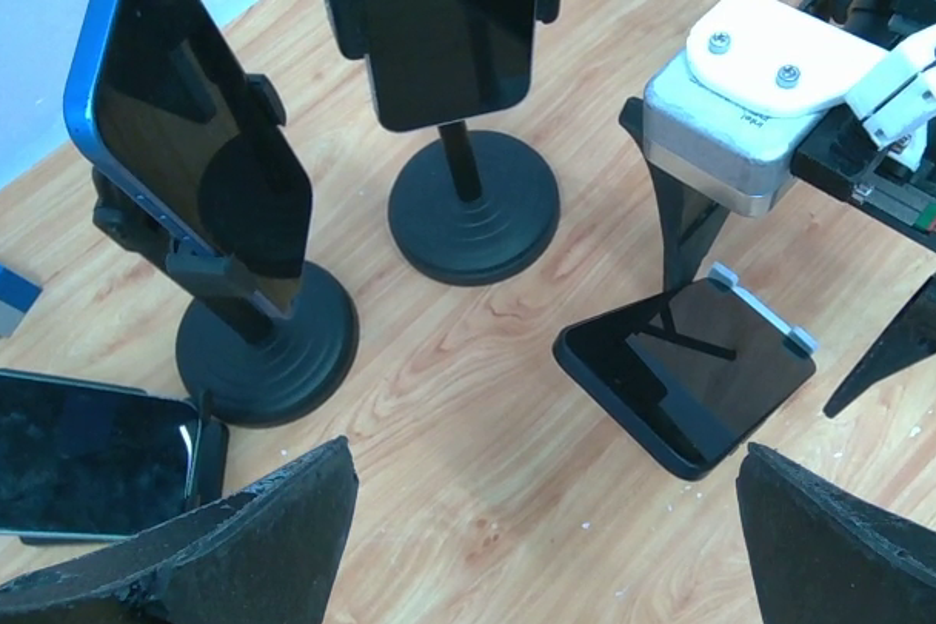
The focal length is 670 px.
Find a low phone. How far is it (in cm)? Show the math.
Pixel: (447, 46)
Edge pixels: (368, 66), (530, 66)
Apparent size = 530 - 368 = 162 px
Actual size ≈ 7.0 cm
Distance from the camera = focal length * actual size / apparent size = 670 * 7.0 / 162 = 29.0 cm
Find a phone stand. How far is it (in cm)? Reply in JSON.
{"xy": [265, 362], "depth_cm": 39.7}
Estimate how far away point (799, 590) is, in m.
0.113
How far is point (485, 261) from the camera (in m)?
0.413
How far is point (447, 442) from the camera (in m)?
0.392
